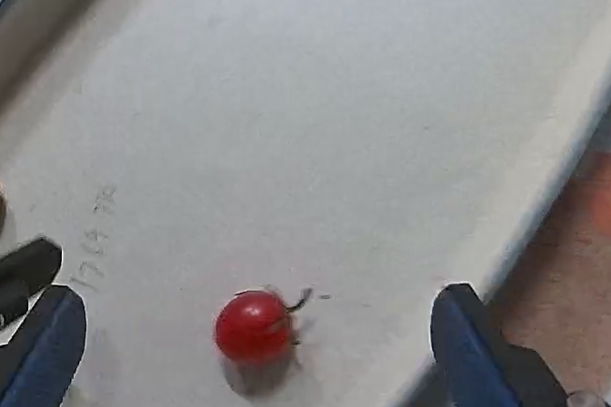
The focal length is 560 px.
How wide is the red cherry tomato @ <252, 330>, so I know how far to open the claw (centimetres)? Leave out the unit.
2.3
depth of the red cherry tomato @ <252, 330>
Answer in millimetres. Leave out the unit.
156
